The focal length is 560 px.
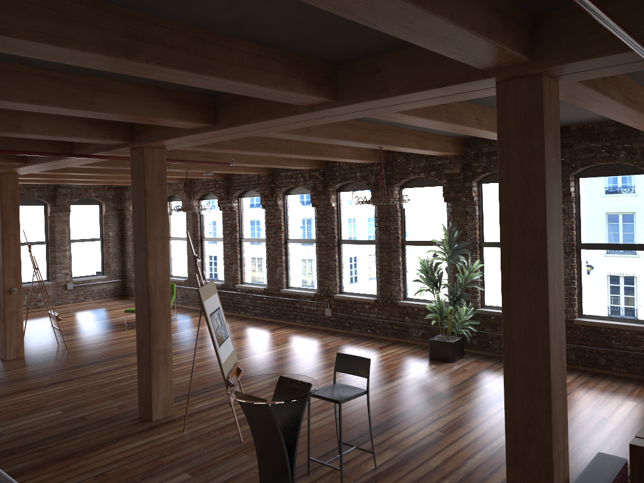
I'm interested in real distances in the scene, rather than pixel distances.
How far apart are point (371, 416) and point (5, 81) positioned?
15.8ft

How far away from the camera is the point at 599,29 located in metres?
2.97

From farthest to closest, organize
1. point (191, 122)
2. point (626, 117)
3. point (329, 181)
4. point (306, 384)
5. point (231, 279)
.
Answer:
point (231, 279) > point (329, 181) > point (626, 117) > point (191, 122) > point (306, 384)

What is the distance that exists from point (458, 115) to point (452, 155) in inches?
126

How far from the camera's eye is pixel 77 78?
165 inches

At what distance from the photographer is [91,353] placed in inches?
373

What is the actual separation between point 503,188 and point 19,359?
8801mm

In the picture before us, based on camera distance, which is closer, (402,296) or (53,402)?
(53,402)

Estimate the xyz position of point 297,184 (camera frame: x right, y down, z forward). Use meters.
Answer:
(-0.50, -0.63, 11.24)

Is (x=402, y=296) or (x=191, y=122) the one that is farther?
(x=402, y=296)

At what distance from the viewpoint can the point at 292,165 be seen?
10069mm

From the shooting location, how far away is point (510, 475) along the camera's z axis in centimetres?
349

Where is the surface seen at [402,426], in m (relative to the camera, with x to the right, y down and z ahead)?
(0.85, 2.23, 5.91)

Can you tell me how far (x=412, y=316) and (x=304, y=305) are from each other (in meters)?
2.55

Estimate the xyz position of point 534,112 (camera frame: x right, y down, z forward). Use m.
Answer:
(1.27, -0.62, 3.33)

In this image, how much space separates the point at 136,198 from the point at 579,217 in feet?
19.6

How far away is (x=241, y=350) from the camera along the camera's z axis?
938 cm

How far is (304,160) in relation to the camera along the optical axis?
10.3 metres

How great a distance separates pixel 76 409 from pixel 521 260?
5.73m

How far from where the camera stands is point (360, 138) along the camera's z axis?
6781mm

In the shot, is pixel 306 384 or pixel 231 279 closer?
pixel 306 384

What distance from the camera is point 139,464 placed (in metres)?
5.19

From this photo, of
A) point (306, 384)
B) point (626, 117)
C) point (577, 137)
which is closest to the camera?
point (306, 384)
